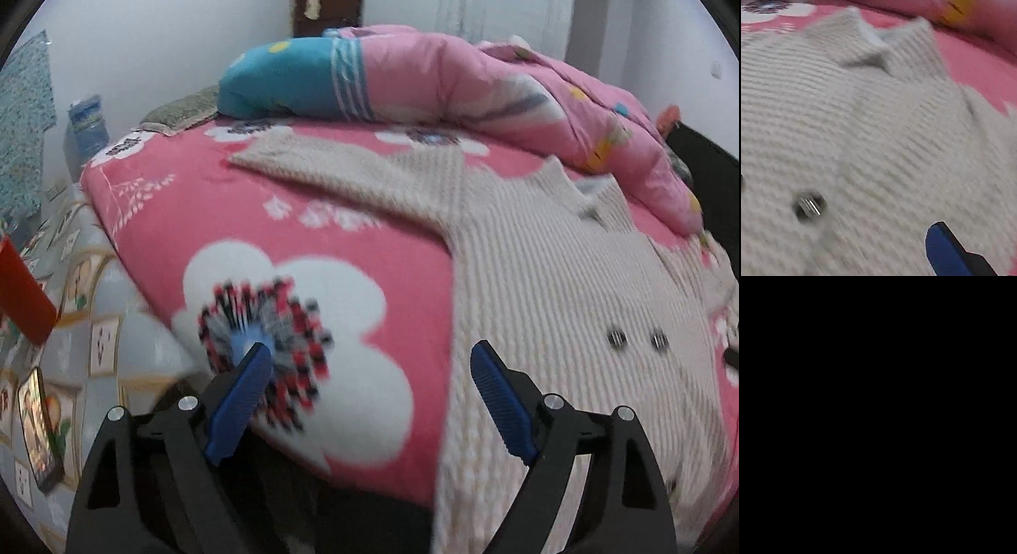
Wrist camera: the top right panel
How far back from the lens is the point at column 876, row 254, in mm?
About 211 mm
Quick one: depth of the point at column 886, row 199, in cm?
About 24.8 cm
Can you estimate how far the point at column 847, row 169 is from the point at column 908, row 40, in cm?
About 26.9 cm
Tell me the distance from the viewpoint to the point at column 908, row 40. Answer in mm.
About 434 mm
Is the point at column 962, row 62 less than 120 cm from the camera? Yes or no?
Yes
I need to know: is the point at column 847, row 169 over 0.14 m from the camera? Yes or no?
Yes
